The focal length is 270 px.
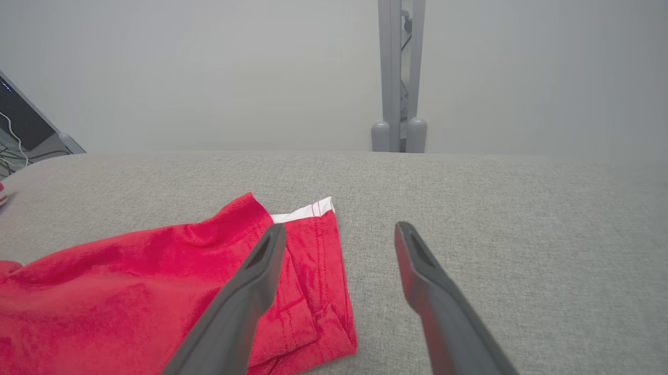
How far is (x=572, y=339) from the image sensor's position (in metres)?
0.138

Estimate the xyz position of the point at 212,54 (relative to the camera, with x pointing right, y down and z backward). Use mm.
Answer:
(-230, -252, -526)

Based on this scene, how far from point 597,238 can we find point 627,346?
76 millimetres

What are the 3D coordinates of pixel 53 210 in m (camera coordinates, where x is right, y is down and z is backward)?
(-0.337, 0.027, -0.313)

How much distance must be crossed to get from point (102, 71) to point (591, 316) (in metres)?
0.880

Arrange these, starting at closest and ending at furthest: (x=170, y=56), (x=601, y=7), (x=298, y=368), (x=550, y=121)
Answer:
(x=298, y=368) < (x=601, y=7) < (x=550, y=121) < (x=170, y=56)

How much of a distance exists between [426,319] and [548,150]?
0.587 meters

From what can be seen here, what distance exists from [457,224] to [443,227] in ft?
0.036

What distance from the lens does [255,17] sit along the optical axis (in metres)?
0.465

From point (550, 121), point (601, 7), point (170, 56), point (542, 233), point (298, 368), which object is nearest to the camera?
point (298, 368)

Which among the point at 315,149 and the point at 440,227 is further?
the point at 315,149

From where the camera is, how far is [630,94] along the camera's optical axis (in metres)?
0.407

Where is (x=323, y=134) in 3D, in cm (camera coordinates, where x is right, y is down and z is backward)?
(-2.3, -11.4, -59.1)

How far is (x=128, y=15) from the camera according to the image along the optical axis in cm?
51.0

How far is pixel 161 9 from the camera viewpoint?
49.0 centimetres

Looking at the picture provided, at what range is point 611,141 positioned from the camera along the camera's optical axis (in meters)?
0.463

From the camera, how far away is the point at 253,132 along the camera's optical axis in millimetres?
633

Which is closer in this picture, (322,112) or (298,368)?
(298,368)

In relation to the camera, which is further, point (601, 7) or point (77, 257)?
point (601, 7)

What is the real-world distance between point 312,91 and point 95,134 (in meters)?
0.680

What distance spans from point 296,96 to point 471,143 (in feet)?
1.177

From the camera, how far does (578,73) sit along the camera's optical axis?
0.411 m

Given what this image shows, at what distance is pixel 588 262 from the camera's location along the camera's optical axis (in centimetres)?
16.9
